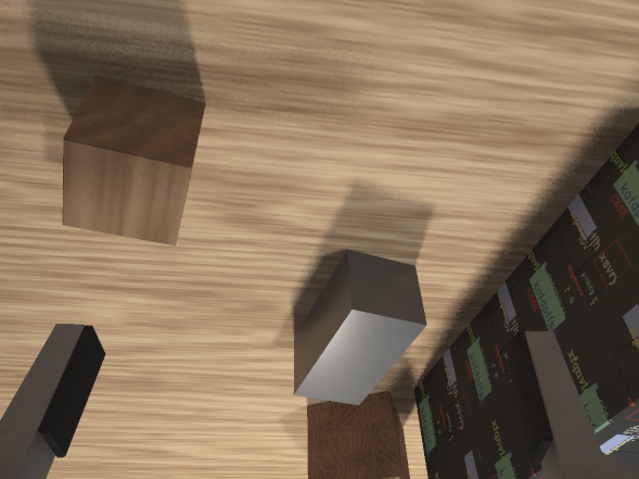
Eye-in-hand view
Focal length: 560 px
<question>fingertips to the block at (x=357, y=328), forward component along the gripper's pointing direction only, in metres?</question>
<answer>0.081m.</answer>
<question>fingertips to the box at (x=599, y=322), forward component along the gripper's pointing direction only, in metres?</question>
<answer>0.065m.</answer>
<question>fingertips to the block at (x=129, y=161), forward component along the gripper's pointing direction only, in metres?</question>
<answer>0.068m.</answer>
<question>fingertips to the block at (x=356, y=442), forward component along the gripper's pointing direction only, in metres?</question>
<answer>0.092m.</answer>
<question>fingertips to the surface at (x=335, y=137), forward component along the gripper's pointing direction only, in metres?</question>
<answer>0.113m.</answer>
